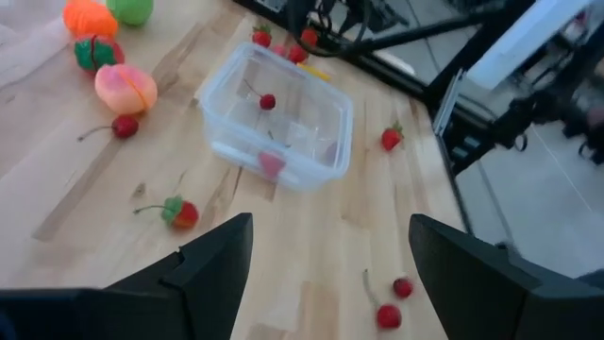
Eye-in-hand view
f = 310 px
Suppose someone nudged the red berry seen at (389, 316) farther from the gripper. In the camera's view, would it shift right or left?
Right
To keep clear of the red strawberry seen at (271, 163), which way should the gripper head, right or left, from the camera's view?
Right
